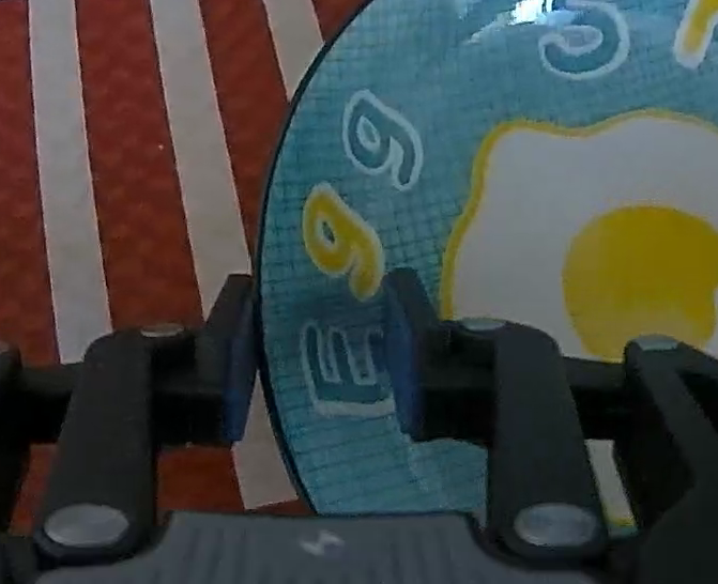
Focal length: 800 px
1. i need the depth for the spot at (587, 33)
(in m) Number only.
0.195
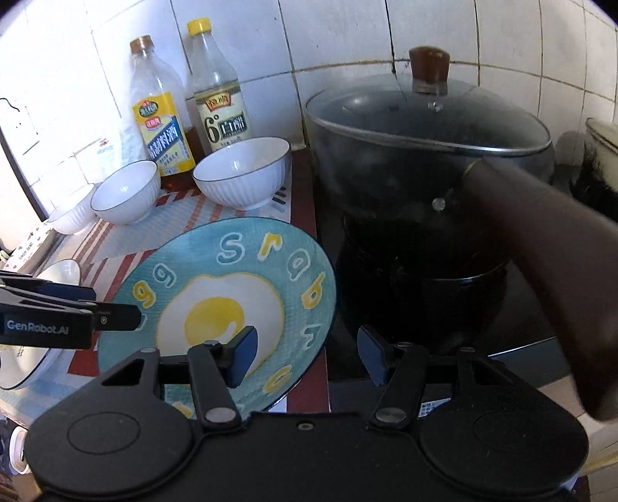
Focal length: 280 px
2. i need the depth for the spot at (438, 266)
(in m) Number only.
0.242
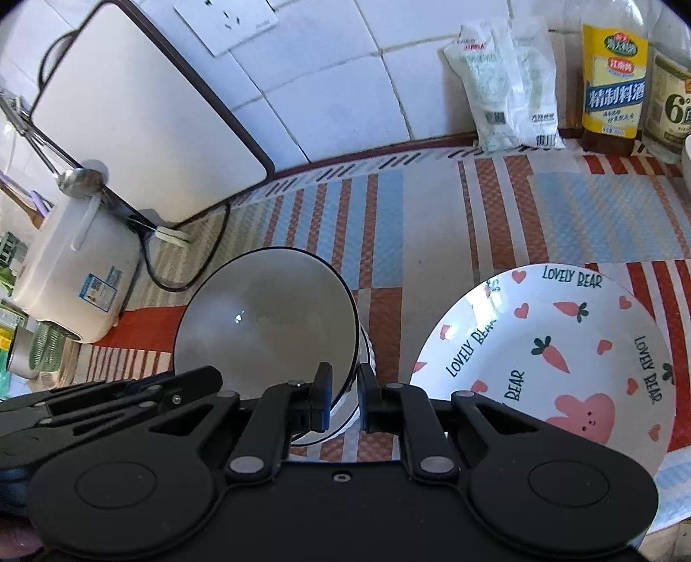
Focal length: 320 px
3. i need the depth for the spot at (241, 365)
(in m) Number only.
0.186
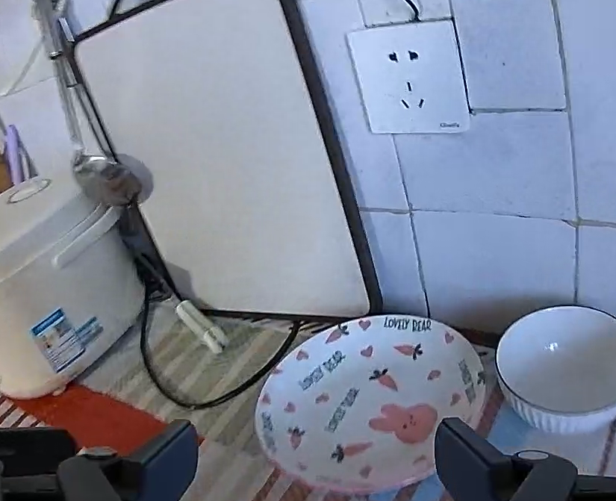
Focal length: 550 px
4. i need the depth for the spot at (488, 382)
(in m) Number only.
0.461
